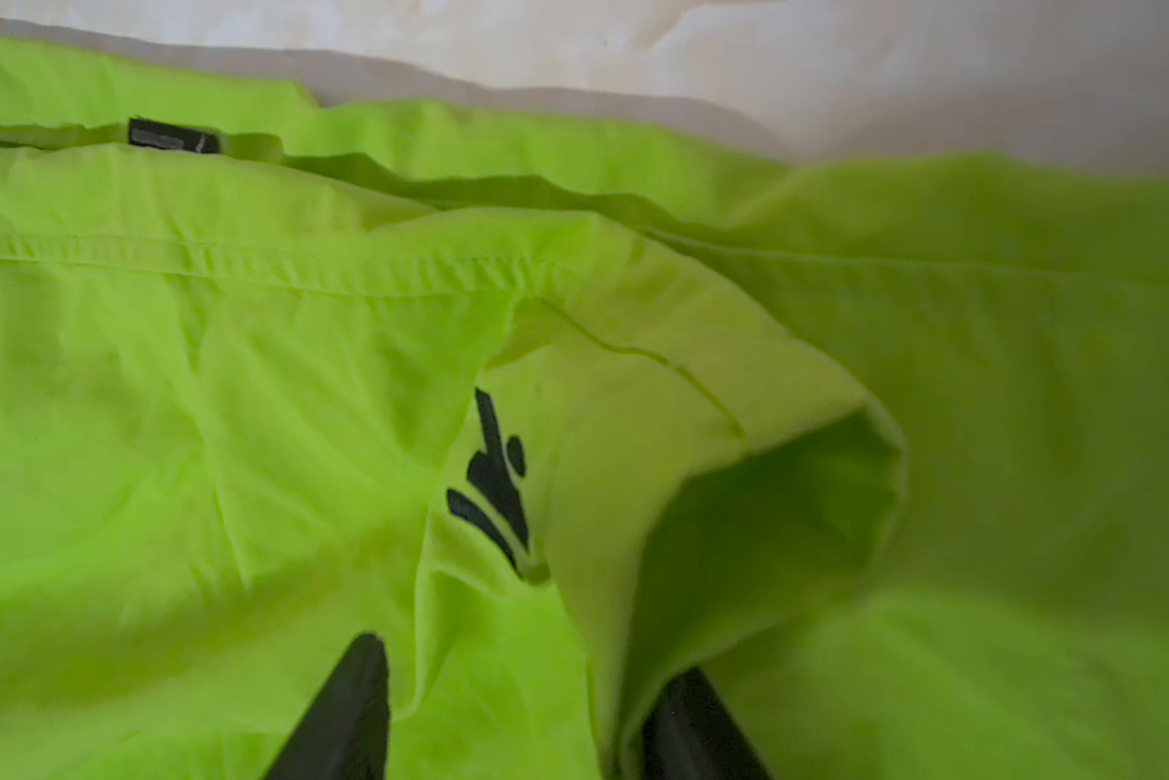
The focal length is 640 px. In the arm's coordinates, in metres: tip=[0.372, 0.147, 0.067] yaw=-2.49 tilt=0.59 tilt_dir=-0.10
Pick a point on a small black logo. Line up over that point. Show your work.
Small black logo: at (498, 462)
Going straight down, the gripper lands at: (601, 532)
Offset right in the picture: about -0.009 m
Offset up in the picture: about 0.022 m
Picture right, in the arm's axes = (cos(yaw), sin(yaw)) = (cos(-2.49), sin(-2.49)) = (-0.795, -0.606)
Picture up, in the arm's axes = (-sin(yaw), cos(yaw)) = (0.606, -0.795)
Move = offset right * picture right + offset up * picture up = -0.009 * (-0.795, -0.606) + 0.022 * (0.606, -0.795) = (0.020, -0.012) m
New position = tip + move = (0.372, 0.147) + (0.020, -0.012) = (0.392, 0.135) m
Distance to move = sqrt(0.020^2 + (-0.012)^2) = 0.023 m
Already lined up (within 0.02 m)? 0.023 >= 0.02, so no
